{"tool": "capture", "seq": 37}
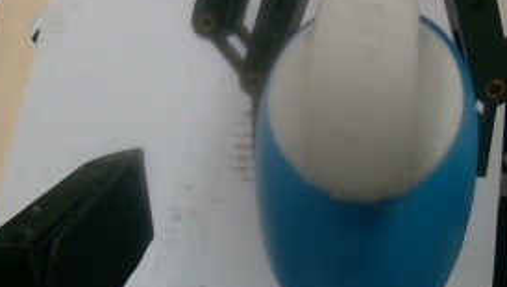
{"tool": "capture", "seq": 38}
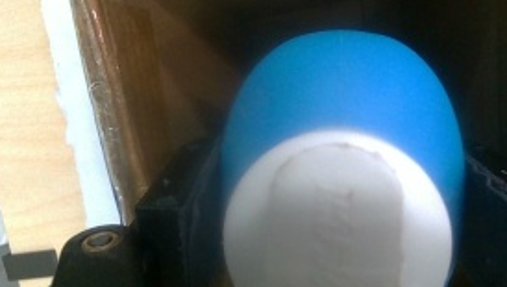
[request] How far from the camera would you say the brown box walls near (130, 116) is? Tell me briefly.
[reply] About 97mm from the camera.
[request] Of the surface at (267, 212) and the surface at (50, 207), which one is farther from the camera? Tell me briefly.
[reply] The surface at (50, 207) is farther.
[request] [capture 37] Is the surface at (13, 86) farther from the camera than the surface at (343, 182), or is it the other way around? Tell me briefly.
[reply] That would be the surface at (13, 86).
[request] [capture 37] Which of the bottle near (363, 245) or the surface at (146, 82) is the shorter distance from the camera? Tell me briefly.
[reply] The bottle near (363, 245) is in front.
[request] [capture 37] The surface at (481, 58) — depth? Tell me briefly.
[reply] It's roughly 94mm from the lens.
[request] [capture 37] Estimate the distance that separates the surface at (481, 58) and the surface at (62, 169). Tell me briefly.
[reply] Roughly 436mm in a straight line.
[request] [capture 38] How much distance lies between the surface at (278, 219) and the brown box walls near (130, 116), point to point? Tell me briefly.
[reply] Just about 46mm.
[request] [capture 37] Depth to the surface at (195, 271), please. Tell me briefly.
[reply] Somewhere near 386mm.
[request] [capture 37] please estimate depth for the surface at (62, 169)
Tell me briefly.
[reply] Roughly 443mm.
